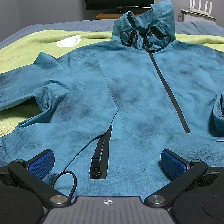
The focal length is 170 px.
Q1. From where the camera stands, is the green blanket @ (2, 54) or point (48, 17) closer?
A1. green blanket @ (2, 54)

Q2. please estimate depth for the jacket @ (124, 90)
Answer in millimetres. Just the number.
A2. 441

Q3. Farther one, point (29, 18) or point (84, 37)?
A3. point (29, 18)

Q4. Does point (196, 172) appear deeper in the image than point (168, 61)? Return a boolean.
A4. false

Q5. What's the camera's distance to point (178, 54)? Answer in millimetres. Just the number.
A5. 568

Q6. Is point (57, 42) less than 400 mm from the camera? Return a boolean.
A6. false

